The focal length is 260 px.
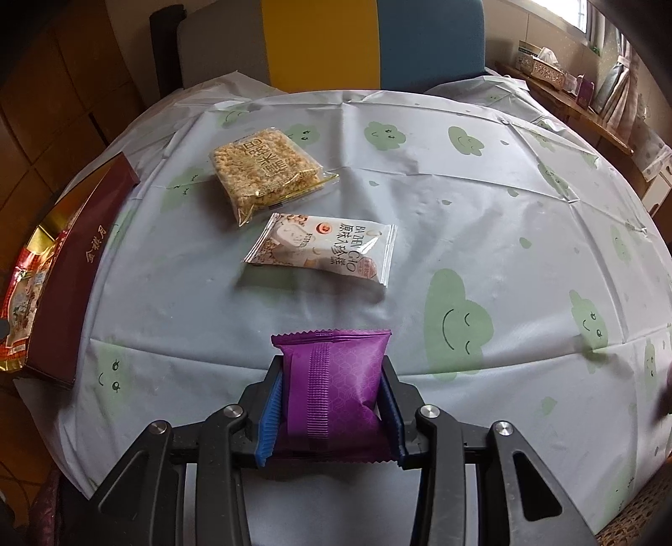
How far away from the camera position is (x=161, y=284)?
157mm

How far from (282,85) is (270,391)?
94.6 centimetres

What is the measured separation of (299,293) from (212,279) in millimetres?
61

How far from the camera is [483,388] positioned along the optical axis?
0.113 m

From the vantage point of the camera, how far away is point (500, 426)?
62 mm

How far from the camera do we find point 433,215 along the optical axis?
17.3 cm

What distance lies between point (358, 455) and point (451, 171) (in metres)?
0.231

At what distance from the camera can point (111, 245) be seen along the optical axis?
19.0cm

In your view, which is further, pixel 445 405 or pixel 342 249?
pixel 342 249

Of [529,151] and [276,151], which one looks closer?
[276,151]

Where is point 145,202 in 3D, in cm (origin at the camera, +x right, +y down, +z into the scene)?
(-19.2, -9.4, 20.3)

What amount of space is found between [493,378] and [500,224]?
0.399 feet

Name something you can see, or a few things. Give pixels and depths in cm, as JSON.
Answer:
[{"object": "tablecloth", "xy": [462, 210], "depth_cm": 17.4}, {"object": "puffed-rice bar", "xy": [262, 168], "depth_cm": 18.0}]

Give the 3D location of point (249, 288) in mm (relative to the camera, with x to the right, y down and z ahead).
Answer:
(-49, -2, 151)

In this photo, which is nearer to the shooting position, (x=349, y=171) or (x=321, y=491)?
(x=321, y=491)

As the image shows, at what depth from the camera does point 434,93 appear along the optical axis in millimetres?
582

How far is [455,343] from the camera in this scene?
0.417 ft

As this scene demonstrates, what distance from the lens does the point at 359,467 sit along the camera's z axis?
10.0 cm
